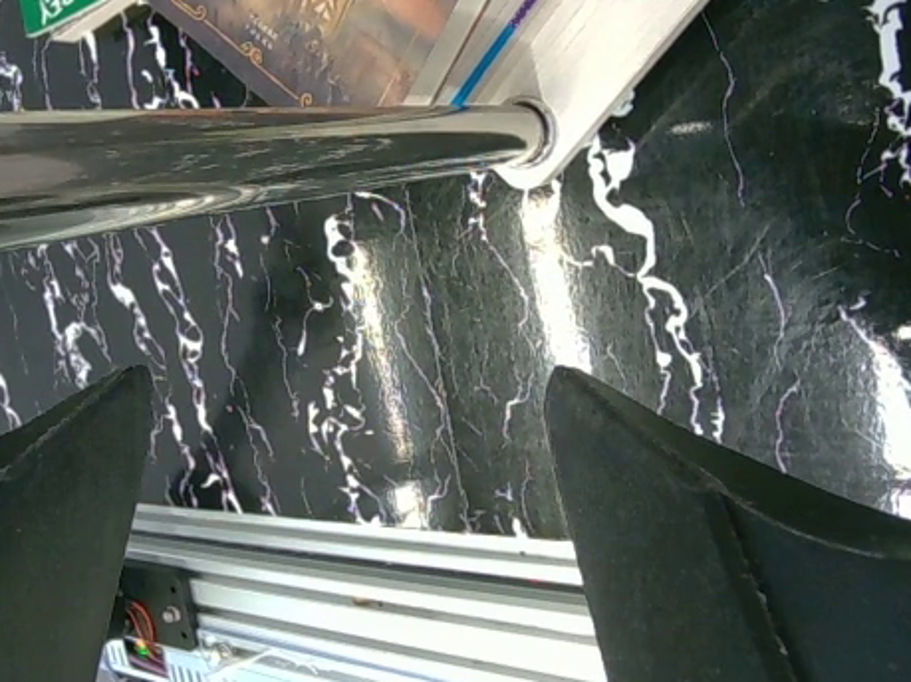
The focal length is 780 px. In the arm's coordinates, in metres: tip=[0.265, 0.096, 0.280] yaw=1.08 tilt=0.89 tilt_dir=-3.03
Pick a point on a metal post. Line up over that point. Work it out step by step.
Metal post: at (26, 179)
Spot straight below the gripper: (681, 237)
Gap right in the picture ≈ -0.045 m
Gap up in the picture ≈ 0.039 m
Picture right, in the arm's axes = (cos(yaw), sin(yaw)) = (cos(1.08), sin(1.08)) = (0.471, 0.882)
Picture up, in the arm's axes = (-sin(yaw), cos(yaw)) = (-0.882, 0.471)
Move = gap right * picture right + gap up * picture up = -0.045 * (0.471, 0.882) + 0.039 * (-0.882, 0.471) = (-0.056, -0.021) m
Target = tip + move = (0.265, 0.096) + (-0.056, -0.021) = (0.209, 0.075) m
Distance to move = sqrt((-0.056)^2 + (-0.021)^2) = 0.060 m
Lined up to begin with (within 0.02 m)? 0.060 >= 0.02, so no
